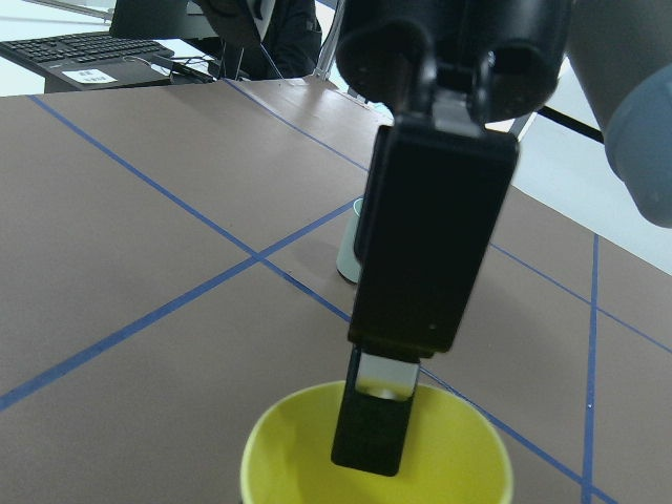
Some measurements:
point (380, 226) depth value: 5 in.
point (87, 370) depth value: 14 in.
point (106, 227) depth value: 20 in.
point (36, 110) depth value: 25 in.
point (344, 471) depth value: 8 in.
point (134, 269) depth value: 18 in.
